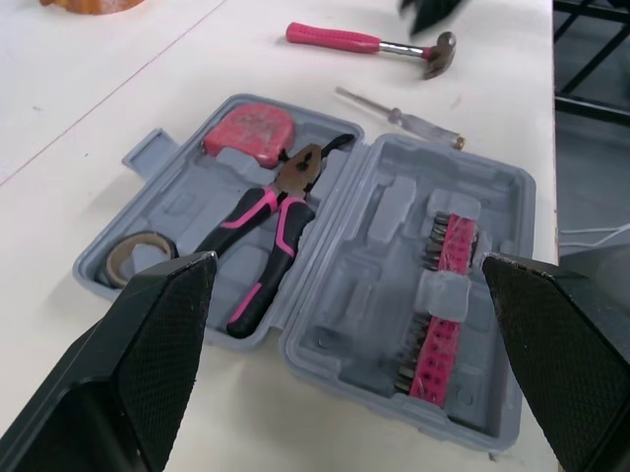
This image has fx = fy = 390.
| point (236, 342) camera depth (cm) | 19.7 |
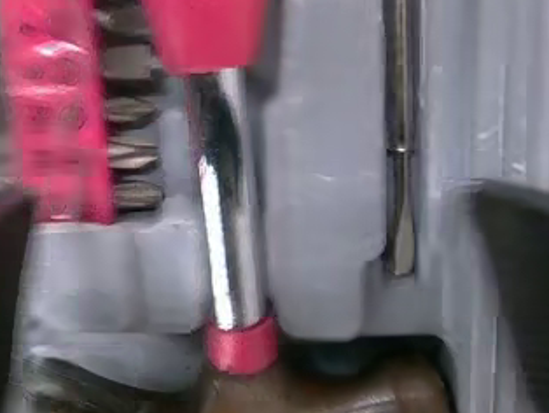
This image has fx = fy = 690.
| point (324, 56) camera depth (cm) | 11.2 |
